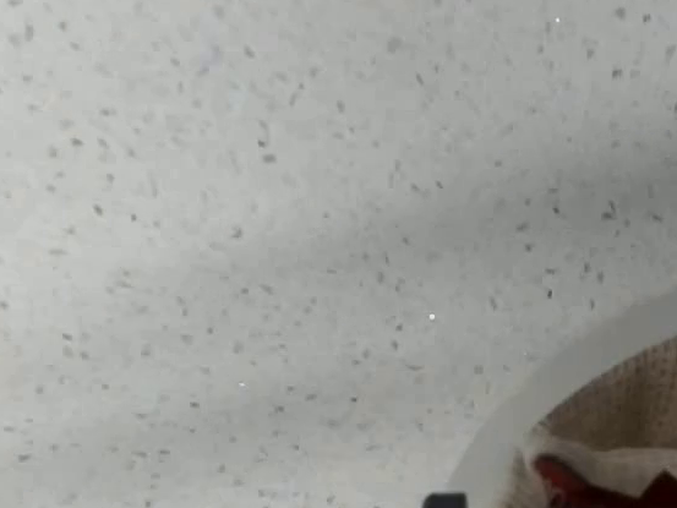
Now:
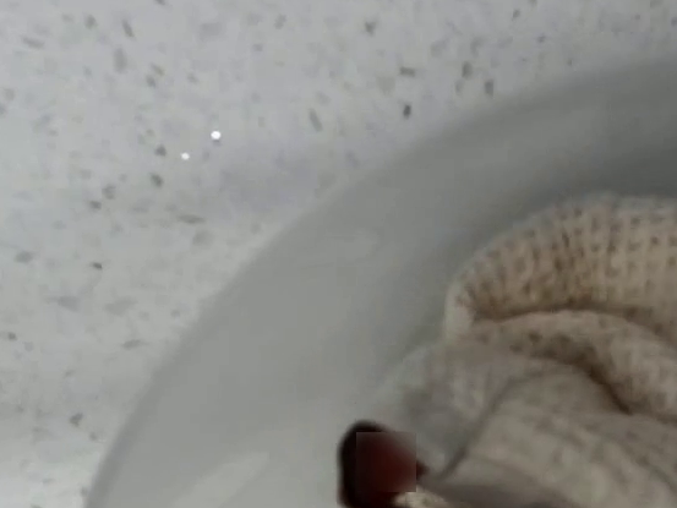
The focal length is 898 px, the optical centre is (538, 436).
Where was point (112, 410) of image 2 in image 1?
[353, 492]
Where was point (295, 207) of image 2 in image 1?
[478, 356]
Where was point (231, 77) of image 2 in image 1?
[444, 282]
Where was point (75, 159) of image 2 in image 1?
[346, 336]
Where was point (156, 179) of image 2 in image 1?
[394, 345]
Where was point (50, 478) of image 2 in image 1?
out of view
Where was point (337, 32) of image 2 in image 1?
[508, 252]
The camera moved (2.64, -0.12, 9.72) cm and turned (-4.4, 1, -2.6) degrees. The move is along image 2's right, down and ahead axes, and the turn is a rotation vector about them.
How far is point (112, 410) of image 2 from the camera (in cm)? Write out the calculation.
In image 1: (353, 492)
Lens distortion: small
Without the rotation = (353, 492) rotated by (4.4, -1, 2.6) degrees = (336, 414)
Disparity in x = 336 - 112 = 224 px
Pixels from centre = 336 - 538 = -202 px
Depth = (focal length * move right - pixels from centre * move ahead) / disparity = (898 * 2.64 - (-202) * 9.72) / 224 = (2370.72 - (-1963.44)) / 224 = 4334.16 / 224 = 19.3 cm
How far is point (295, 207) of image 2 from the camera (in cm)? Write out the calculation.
In image 1: (478, 356)
Lens distortion: small
Without the rotation = (478, 356) rotated by (4.4, -1, 2.6) degrees = (467, 283)
Disparity in x = 467 - 295 = 172 px
Pixels from centre = 467 - 538 = -71 px
Depth = (focal length * move right - pixels from centre * move ahead) / disparity = (898 * 2.64 - (-71) * 9.72) / 172 = (2370.72 - (-690.12)) / 172 = 3060.84 / 172 = 17.8 cm
